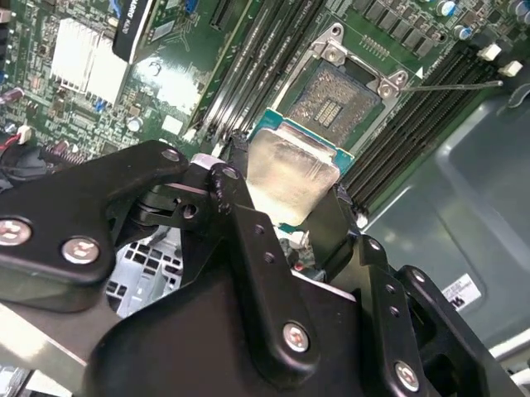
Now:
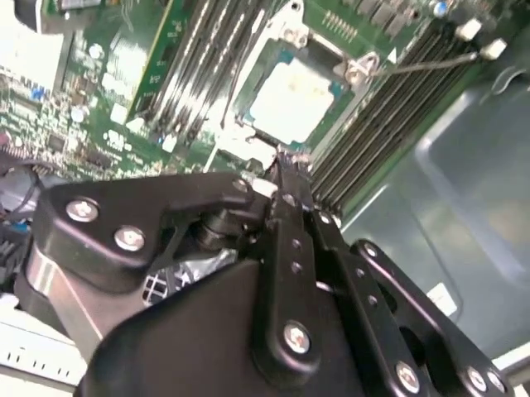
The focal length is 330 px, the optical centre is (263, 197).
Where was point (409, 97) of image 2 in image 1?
[433, 108]
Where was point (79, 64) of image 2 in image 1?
[138, 80]
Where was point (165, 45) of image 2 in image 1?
[224, 66]
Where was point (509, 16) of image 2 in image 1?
[524, 39]
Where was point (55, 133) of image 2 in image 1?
[110, 141]
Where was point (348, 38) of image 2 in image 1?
[381, 58]
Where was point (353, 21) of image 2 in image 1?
[386, 43]
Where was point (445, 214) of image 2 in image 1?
[467, 213]
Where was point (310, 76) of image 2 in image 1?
[346, 91]
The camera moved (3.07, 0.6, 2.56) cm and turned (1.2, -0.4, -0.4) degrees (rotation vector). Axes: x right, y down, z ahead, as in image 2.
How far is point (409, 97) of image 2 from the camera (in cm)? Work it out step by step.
Match in image 1: (433, 108)
Lens distortion: small
Corrected for the turn = (433, 108) rotated by (-1.2, 0.4, 0.4) degrees = (436, 116)
Shift in x = 436 - 409 = 27 px
Pixels from centre = 436 - 263 = 173 px
Depth = (focal length · move right - pixels from centre · move ahead) / shift = (330 · 3.07 - 173 · 2.56) / 27 = (1013.1 - 442.88) / 27 = 570.22 / 27 = 21.1 cm
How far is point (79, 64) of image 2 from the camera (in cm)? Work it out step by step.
Match in image 1: (138, 80)
Lens distortion: small
Corrected for the turn = (138, 80) rotated by (-1.2, 0.4, 0.4) degrees = (142, 87)
Shift in x = 142 - 79 = 63 px
Pixels from centre = 142 - 263 = -121 px
Depth = (focal length · move right - pixels from centre · move ahead) / shift = (330 · 3.07 - (-121) · 2.56) / 63 = (1013.1 - (-309.76)) / 63 = 1322.86 / 63 = 21.0 cm
